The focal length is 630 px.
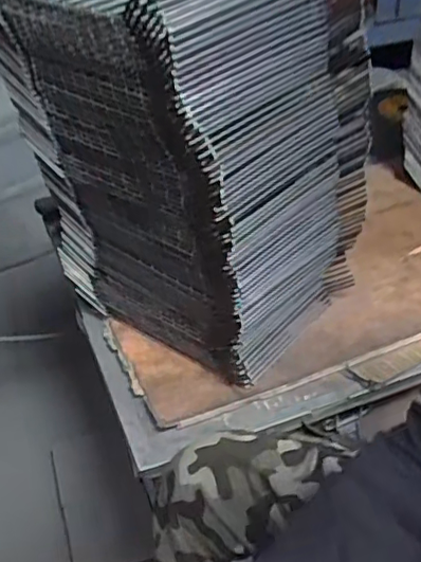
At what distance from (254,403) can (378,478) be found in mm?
310

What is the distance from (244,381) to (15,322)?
1.191 metres

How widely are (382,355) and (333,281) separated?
11.6 cm

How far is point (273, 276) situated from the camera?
0.684m

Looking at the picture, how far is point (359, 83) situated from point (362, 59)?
2.1 centimetres

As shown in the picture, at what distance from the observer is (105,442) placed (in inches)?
48.28

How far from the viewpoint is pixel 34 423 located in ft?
4.038

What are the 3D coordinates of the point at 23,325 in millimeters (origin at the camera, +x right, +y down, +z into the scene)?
(-529, 127, 1780)

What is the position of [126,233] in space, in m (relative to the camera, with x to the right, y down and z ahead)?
(-0.091, -0.050, 0.693)

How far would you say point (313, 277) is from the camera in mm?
766

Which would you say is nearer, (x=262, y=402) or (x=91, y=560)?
(x=262, y=402)

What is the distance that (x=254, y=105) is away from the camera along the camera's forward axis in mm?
584

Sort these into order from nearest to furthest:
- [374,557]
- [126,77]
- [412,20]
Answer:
[374,557] < [126,77] < [412,20]

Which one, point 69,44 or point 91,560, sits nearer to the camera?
point 69,44

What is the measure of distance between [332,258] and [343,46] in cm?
24.6

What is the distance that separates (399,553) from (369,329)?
0.418m

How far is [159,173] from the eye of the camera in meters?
0.587

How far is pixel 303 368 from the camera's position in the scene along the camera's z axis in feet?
2.424

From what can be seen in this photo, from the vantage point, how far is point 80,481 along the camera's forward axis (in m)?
1.181

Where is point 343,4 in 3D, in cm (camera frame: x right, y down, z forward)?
(12.2, -25.2, 61.8)

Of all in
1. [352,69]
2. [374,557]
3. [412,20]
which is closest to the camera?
[374,557]

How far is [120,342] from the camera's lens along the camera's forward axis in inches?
31.15

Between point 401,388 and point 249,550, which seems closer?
point 249,550
